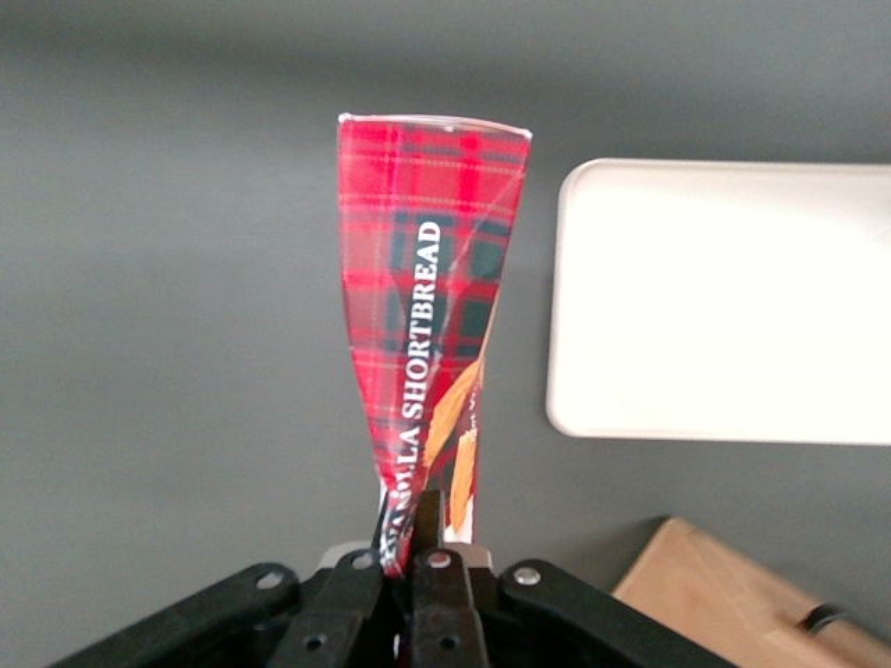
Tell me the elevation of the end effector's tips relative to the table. about 372 mm
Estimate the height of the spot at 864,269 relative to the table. about 0 mm
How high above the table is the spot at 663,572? about 50 mm
